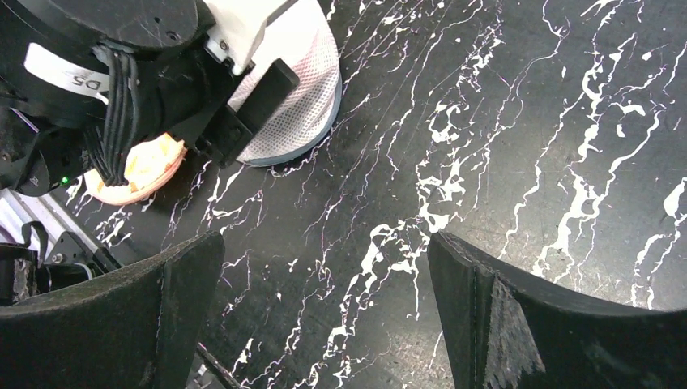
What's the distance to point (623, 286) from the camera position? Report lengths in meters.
0.257 m

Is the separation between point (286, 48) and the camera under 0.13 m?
No

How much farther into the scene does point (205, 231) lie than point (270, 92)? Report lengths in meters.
0.178 m

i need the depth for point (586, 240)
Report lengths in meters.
0.272 m

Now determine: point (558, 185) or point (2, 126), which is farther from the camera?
Point (558, 185)

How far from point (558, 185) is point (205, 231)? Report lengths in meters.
0.365 m

